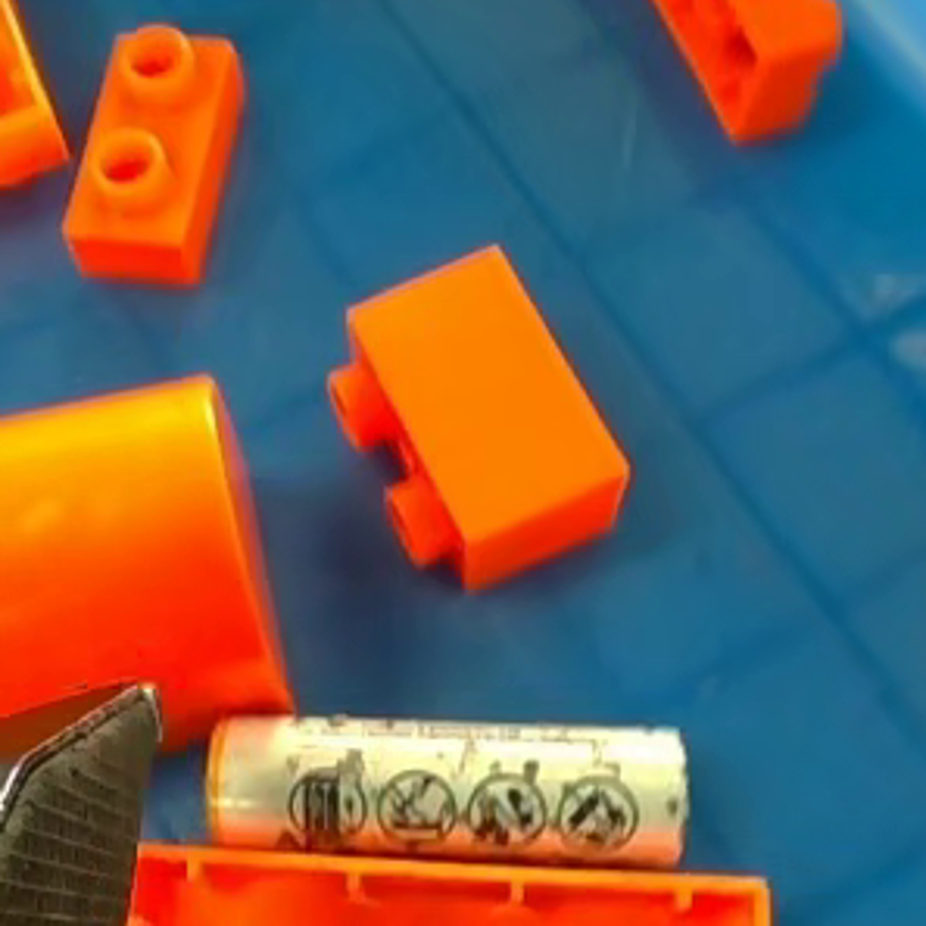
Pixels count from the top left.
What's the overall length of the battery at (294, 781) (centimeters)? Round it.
Roughly 5 cm
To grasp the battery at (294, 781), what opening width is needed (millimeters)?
Roughly 13 mm
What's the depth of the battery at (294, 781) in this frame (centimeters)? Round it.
Roughly 13 cm
